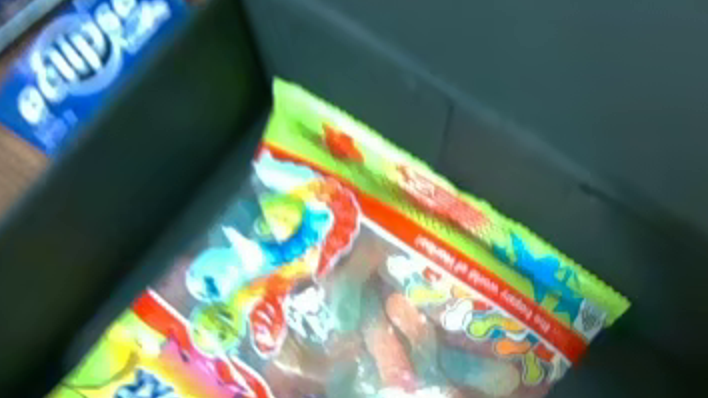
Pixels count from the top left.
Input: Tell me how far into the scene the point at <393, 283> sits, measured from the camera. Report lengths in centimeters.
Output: 21.5 cm.
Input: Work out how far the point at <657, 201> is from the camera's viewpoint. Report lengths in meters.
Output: 0.166 m.
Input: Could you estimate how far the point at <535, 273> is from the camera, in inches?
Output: 8.5 in.
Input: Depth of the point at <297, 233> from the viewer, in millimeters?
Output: 224 mm.
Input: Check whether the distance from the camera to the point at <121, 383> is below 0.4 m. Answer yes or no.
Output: Yes.
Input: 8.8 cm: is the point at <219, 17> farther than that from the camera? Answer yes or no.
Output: Yes.
